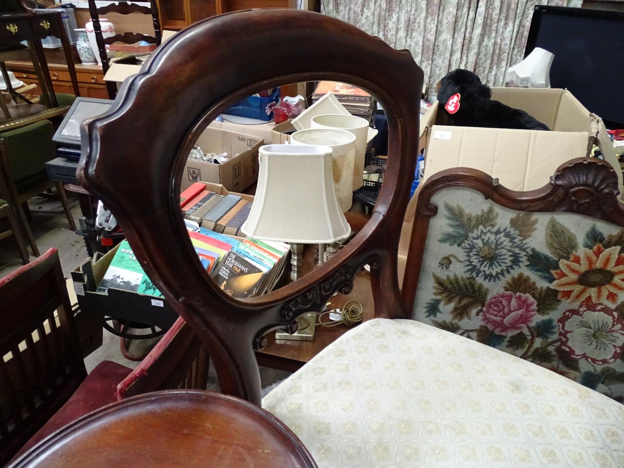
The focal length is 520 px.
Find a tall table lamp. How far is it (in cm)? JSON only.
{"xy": [297, 204], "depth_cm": 121.8}
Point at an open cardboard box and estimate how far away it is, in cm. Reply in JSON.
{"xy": [512, 146], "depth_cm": 155.4}
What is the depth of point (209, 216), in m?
1.764
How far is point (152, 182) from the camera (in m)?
0.777
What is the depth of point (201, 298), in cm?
89.4
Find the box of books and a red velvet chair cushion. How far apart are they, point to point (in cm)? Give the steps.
Box of books: pixel (120, 289), depth ≈ 159.9 cm
Red velvet chair cushion: pixel (85, 399), depth ≈ 137.9 cm
Difference in the image plane ≈ 27.1 cm
Depth difference = 159.9 - 137.9 = 22.0 cm
Distance = sqrt(difference in the image plane^2 + depth difference^2) = sqrt(27.1^2 + 22.0^2) = 34.9 cm
